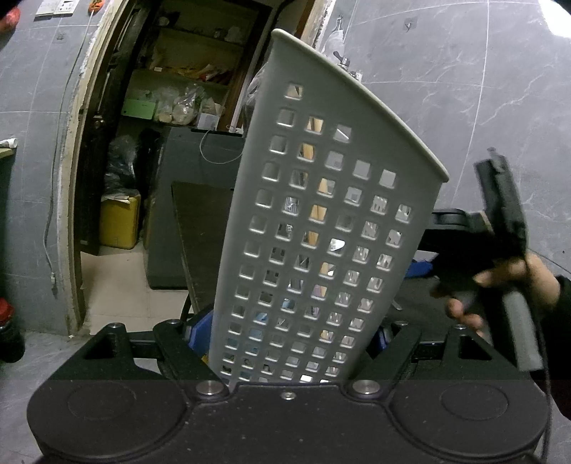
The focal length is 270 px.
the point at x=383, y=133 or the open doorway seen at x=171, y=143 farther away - The open doorway seen at x=171, y=143
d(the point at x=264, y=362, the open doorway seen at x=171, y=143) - 121.3 cm
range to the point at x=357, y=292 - 9.7 cm
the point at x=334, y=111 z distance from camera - 7.4 cm
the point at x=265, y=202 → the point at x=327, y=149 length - 2.7 cm
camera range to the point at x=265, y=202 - 8.8 cm
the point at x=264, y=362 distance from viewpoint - 11.2 cm
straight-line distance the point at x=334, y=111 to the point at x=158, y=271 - 137.9 cm
